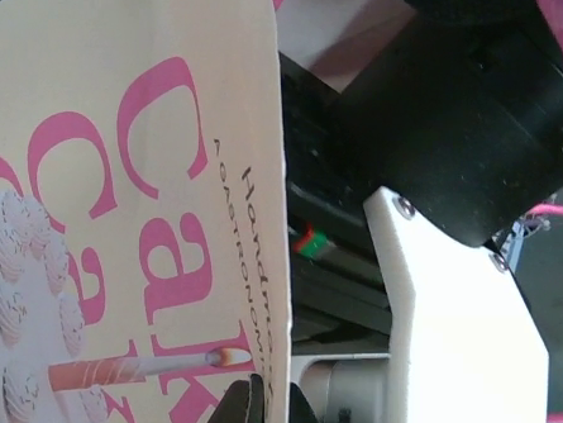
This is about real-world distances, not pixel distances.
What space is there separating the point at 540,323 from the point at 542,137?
1.361 ft

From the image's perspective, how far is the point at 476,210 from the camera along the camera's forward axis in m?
0.117

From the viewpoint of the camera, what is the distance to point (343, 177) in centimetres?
11.7

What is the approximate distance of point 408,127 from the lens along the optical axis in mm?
114

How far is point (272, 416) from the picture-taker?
0.246 ft

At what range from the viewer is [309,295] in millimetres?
123

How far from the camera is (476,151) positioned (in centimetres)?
10.9

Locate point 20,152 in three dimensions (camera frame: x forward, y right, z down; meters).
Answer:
(0.156, -0.084, -0.019)

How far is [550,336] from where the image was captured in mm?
456

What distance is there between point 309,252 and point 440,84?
0.046 meters

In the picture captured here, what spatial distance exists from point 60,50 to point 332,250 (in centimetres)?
10.3

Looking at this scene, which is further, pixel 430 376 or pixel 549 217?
pixel 549 217

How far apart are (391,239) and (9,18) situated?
0.434 ft

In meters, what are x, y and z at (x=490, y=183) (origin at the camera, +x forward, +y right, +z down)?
(0.113, 0.047, -0.006)

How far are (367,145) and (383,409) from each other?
62 mm

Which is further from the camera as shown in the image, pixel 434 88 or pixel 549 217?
pixel 549 217

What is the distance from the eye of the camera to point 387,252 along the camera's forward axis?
105 mm

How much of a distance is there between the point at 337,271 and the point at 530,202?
48 mm

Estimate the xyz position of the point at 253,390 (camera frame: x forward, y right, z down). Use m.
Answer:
(0.083, -0.005, 0.030)

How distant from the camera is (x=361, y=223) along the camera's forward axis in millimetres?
111

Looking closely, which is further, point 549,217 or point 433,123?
point 549,217

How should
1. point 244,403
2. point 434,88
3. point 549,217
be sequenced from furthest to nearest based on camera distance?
point 549,217 > point 434,88 > point 244,403

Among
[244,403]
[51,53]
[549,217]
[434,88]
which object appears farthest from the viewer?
[549,217]
